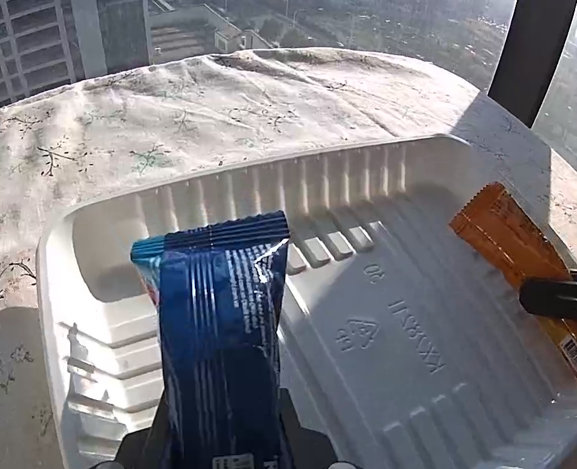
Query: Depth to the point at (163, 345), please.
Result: 9.5 cm
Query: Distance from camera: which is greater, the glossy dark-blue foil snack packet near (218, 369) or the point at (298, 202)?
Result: The point at (298, 202)
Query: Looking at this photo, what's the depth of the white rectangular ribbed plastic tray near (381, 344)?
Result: 16.7 cm
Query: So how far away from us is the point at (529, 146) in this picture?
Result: 36.6 cm
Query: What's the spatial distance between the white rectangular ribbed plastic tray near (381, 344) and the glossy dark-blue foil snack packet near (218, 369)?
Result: 9.7 cm
